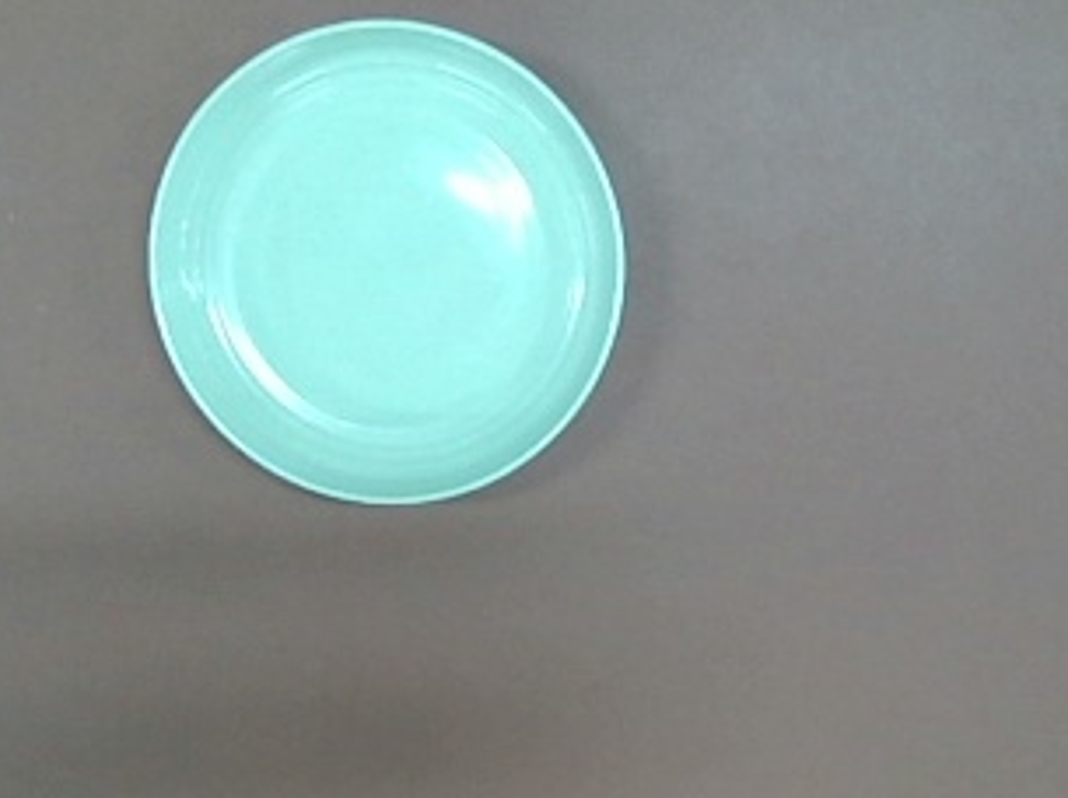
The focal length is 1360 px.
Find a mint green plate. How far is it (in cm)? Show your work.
Position in the image: (383, 246)
Edge pixels: (386, 22), (386, 502)
Apparent size = 502 - 22 = 480 px
Physical size ≈ 19.8 cm
Depth = focal length * physical size / apparent size = 1360 * 19.8 / 480 = 56.1 cm
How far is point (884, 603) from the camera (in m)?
0.613
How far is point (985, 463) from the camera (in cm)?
60.0
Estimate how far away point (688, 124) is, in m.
0.574
